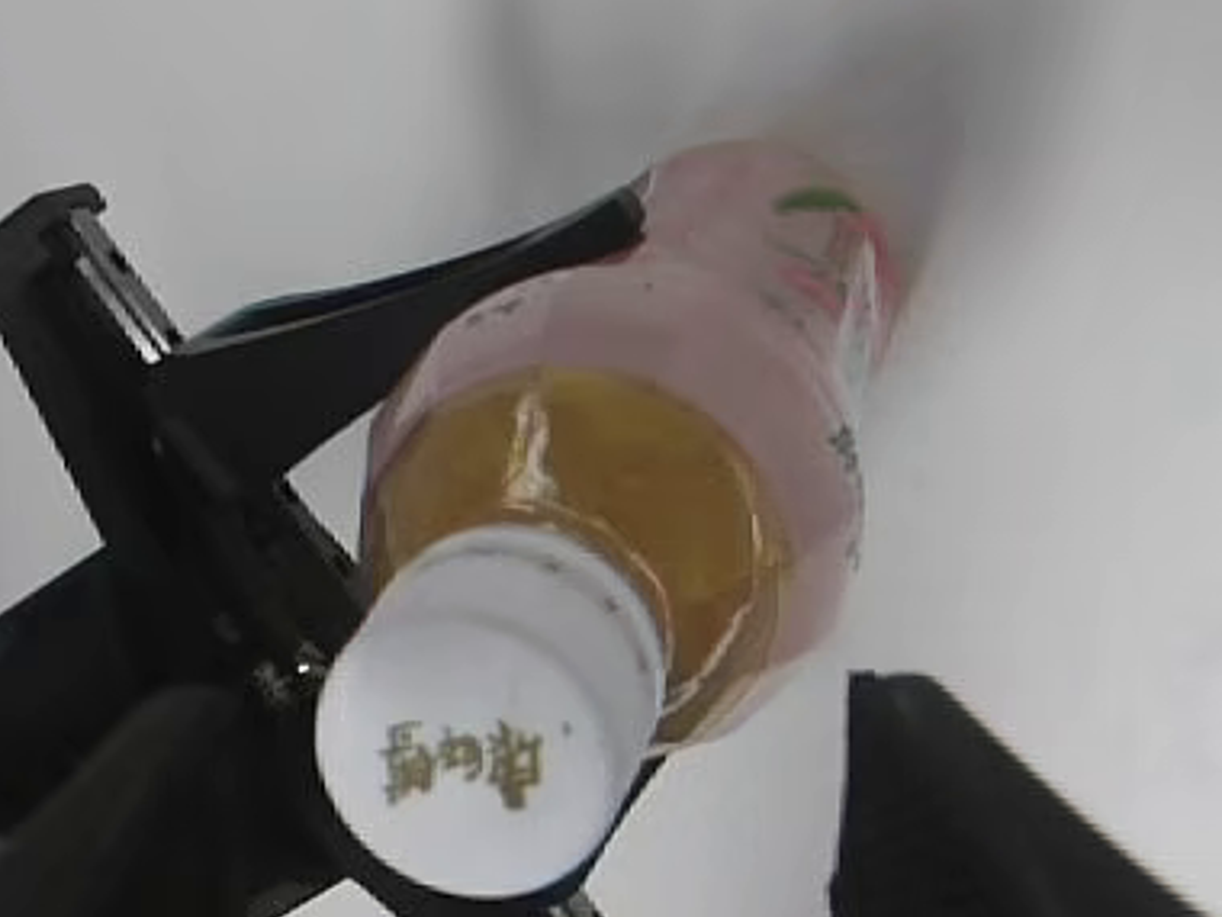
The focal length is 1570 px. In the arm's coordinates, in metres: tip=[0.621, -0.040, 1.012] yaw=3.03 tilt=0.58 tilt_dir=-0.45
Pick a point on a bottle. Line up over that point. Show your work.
Bottle: at (612, 513)
Going straight down, the gripper lands at: (1131, 350)
Offset right in the picture ≈ -0.020 m
Offset up in the picture ≈ 0.008 m (as if seen from straight overhead; perspective puts the point's pixel below the landing spot)
Picture right, in the arm's axes = (cos(yaw), sin(yaw)) = (cos(3.03), sin(3.03)) = (-0.994, 0.111)
Picture up, in the arm's axes = (-sin(yaw), cos(yaw)) = (-0.111, -0.994)
Move = offset right * picture right + offset up * picture up = -0.020 * (-0.994, 0.111) + 0.008 * (-0.111, -0.994) = (0.019, -0.010) m
Target = tip + move = (0.621, -0.040) + (0.019, -0.010) = (0.640, -0.050) m
Distance to move = sqrt(0.019^2 + (-0.010)^2) = 0.021 m
Lined up to begin with (within 0.02 m)? 0.021 >= 0.02, so no
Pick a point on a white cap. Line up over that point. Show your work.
White cap: at (493, 699)
Going straight down, the gripper lands at: (1131, 350)
Offset right in the picture ≈ -0.016 m
Offset up in the picture ≈ -0.002 m
Picture right, in the arm's axes = (cos(yaw), sin(yaw)) = (cos(3.03), sin(3.03)) = (-0.994, 0.111)
Picture up, in the arm's axes = (-sin(yaw), cos(yaw)) = (-0.111, -0.994)
Move = offset right * picture right + offset up * picture up = -0.016 * (-0.994, 0.111) + (-0.002) * (-0.111, -0.994) = (0.016, 0.000) m
Target = tip + move = (0.621, -0.040) + (0.016, 0.000) = (0.637, -0.040) m
Distance to move = sqrt(0.016^2 + 0.000^2) = 0.016 m
Lined up to begin with (within 0.02 m)? 0.016 < 0.02, so yes
